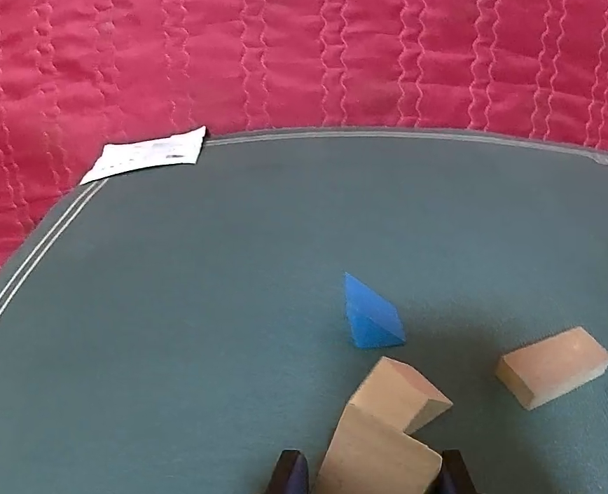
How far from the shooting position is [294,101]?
548 mm

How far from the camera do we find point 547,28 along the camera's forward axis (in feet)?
1.586

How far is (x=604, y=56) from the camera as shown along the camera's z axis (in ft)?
1.608

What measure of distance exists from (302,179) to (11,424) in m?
0.312

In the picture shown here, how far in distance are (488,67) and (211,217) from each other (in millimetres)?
427

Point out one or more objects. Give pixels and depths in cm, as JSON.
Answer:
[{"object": "white paper slip", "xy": [148, 154], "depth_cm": 50.2}, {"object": "rectangular wooden block", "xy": [554, 368], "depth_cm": 17.0}, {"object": "green mat", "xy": [127, 347], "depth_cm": 22.4}, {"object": "blue triangular block", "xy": [372, 312], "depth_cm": 20.4}, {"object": "wooden wedge", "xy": [407, 396], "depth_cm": 16.2}]

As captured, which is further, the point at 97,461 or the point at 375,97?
the point at 375,97

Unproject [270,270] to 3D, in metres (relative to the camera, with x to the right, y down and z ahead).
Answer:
(-0.022, 0.015, 0.278)

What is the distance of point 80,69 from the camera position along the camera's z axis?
1.681 ft

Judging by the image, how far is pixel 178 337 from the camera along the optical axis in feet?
0.747

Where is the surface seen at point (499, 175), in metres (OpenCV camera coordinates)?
(0.198, -0.082, 0.415)

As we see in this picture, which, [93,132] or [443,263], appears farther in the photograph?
[93,132]

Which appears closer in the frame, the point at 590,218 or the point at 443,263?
the point at 443,263

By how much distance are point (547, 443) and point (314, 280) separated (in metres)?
0.162

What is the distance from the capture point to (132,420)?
0.180 m

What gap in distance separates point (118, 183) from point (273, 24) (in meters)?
0.267

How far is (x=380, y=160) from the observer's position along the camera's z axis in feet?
1.450

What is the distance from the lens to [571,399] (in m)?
0.168
